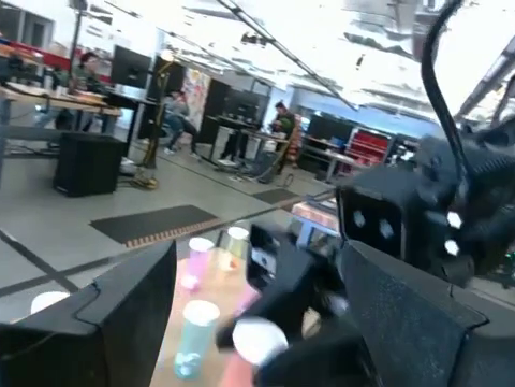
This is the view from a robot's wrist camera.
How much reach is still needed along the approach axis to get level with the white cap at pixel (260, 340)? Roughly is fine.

Around 4 cm

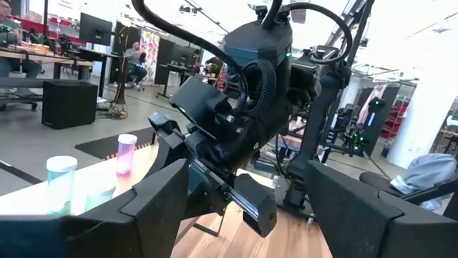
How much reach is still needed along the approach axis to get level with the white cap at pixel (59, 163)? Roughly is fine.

Around 12 cm

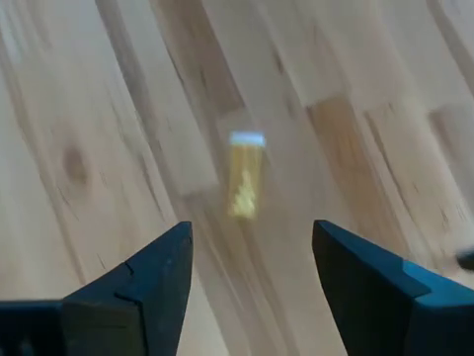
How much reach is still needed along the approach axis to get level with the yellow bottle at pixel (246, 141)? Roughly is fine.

Around 16 cm

